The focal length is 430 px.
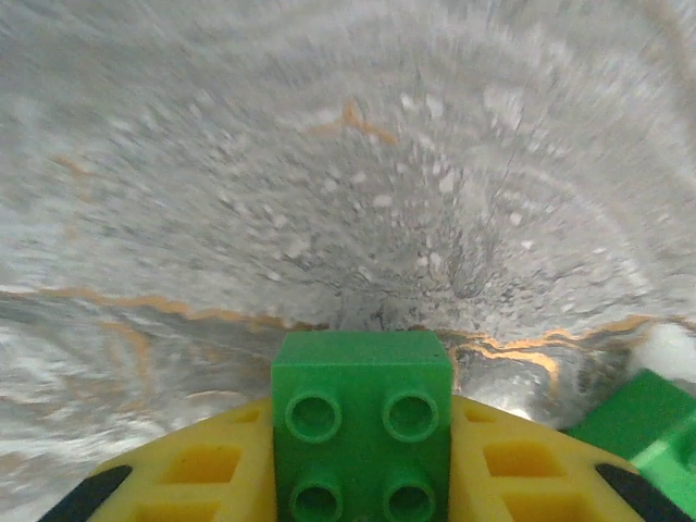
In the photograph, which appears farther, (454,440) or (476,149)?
(476,149)

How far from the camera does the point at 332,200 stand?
100mm

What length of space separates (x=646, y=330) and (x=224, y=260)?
4.16 inches

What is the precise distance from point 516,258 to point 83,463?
12.5 cm

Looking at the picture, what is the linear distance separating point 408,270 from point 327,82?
47mm

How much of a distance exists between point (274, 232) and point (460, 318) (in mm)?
50

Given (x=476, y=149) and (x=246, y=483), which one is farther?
(x=476, y=149)

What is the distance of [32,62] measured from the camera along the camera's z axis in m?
0.095

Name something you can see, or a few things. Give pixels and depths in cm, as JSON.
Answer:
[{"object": "small green plastic lego brick", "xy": [361, 381], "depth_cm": 7.4}, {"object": "marbled tabletop", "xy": [348, 163], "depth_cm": 9.9}]

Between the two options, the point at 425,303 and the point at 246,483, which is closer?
the point at 246,483

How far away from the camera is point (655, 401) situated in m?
0.097

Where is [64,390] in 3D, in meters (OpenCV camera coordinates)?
(-0.075, 0.034, 0.110)

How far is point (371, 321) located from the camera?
10.6cm

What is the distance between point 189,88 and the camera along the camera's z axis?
0.315ft

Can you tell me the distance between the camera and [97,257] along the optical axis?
103 mm

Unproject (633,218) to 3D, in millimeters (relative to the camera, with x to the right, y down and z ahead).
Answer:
(66, -10, 100)

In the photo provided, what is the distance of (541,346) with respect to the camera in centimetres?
10.6

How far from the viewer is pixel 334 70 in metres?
0.095
